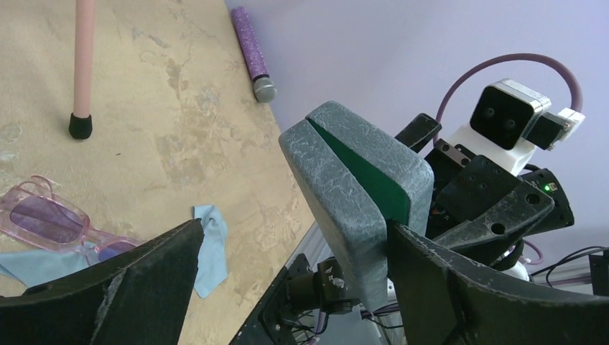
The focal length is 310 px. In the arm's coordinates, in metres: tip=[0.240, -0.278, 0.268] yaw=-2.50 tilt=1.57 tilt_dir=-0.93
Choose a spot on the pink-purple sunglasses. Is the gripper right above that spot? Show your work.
Pink-purple sunglasses: at (50, 223)
Spot straight below the gripper: (292, 225)
Offset right in the picture: about -0.029 m
Offset up in the picture: about 0.064 m
Picture right, in the arm's axes = (cos(yaw), sin(yaw)) = (cos(-2.50), sin(-2.50)) = (-0.801, -0.598)
Picture up, in the arm's axes = (-sin(yaw), cos(yaw)) = (0.598, -0.801)
Move = offset right * picture right + offset up * picture up = -0.029 * (-0.801, -0.598) + 0.064 * (0.598, -0.801) = (0.062, -0.034) m
Goal = tip + move = (0.240, -0.278) + (0.062, -0.034) = (0.302, -0.312) m
Length of the move = sqrt(0.062^2 + (-0.034)^2) = 0.071 m
Lined up (within 0.02 m)? 0.071 >= 0.02, so no
